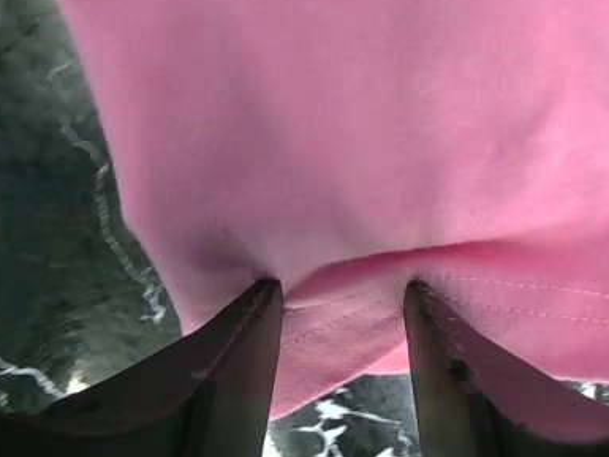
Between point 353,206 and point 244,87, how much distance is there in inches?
1.31

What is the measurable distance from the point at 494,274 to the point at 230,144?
0.067m

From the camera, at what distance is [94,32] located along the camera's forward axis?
114mm

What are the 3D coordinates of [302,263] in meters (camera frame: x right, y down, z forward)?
(0.000, 0.008, 0.139)

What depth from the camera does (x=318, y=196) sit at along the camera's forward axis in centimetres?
13.0

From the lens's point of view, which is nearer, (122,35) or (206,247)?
(122,35)

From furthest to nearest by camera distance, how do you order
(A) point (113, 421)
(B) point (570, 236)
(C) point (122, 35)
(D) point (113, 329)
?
1. (D) point (113, 329)
2. (B) point (570, 236)
3. (C) point (122, 35)
4. (A) point (113, 421)

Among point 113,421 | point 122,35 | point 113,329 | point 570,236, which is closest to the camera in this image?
point 113,421

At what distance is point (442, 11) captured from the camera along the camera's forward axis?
0.362 feet

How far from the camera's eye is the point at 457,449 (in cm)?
9.2

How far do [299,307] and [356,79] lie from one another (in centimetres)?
5.8

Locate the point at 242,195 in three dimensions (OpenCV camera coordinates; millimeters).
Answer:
(-13, -7, 129)

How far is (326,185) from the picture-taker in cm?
12.8

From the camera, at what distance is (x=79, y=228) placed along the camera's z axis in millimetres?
140

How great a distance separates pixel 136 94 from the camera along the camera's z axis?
0.119 m

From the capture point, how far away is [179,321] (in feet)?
0.513

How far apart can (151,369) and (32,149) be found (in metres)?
0.061

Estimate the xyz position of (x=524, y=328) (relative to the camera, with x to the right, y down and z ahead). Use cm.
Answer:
(5.3, 2.4, 14.4)

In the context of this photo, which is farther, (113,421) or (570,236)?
(570,236)

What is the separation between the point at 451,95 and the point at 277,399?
0.092 meters

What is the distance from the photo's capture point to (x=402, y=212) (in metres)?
0.131

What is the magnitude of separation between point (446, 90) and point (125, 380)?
7.7 cm

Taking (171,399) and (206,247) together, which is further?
(206,247)
